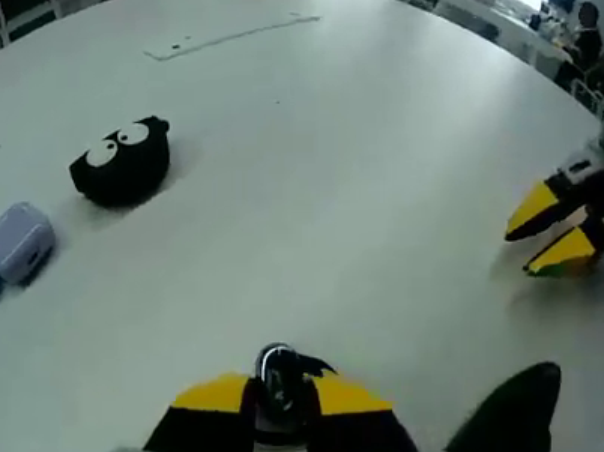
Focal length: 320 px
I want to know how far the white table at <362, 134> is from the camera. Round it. 25 centimetres
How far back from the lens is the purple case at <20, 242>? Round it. 13 centimetres
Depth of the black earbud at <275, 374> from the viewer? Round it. 11 centimetres
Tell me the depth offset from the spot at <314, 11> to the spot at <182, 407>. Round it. -41 centimetres
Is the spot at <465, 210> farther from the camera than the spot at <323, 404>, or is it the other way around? the spot at <465, 210>
